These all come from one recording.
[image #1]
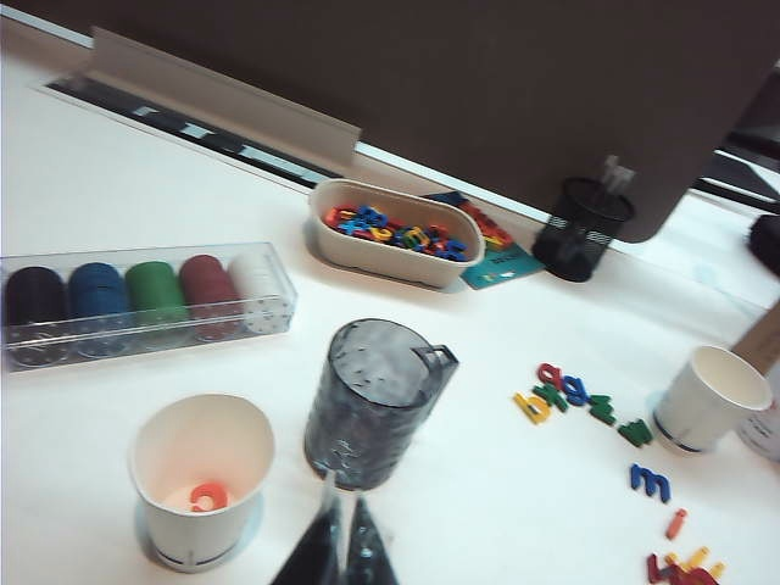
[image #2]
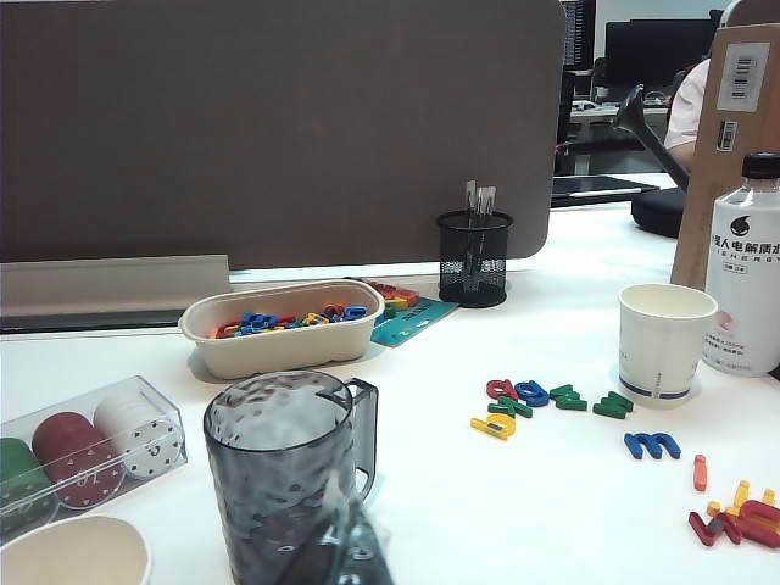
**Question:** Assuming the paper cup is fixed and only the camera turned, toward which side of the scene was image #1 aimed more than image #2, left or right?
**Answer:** Right.

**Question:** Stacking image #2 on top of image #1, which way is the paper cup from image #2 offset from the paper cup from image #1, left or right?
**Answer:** Right.

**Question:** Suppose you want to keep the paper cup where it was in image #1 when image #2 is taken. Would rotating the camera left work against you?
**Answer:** Yes.

